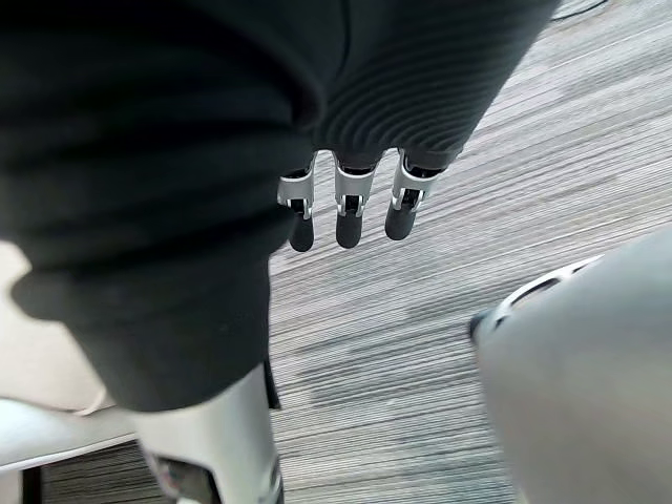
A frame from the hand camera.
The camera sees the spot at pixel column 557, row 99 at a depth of 56 cm.
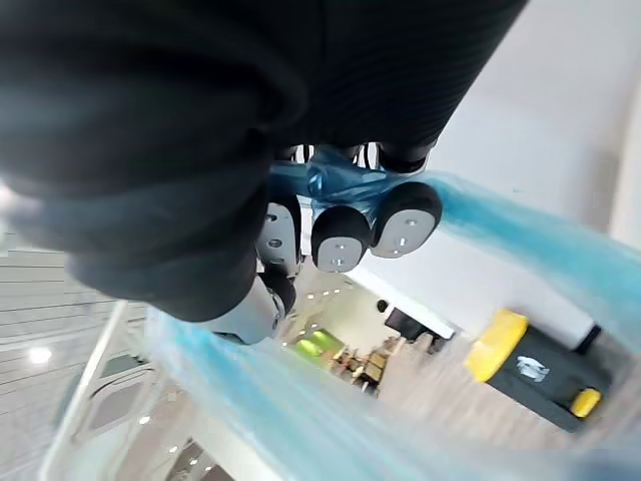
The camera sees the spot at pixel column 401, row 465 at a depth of 10 cm.
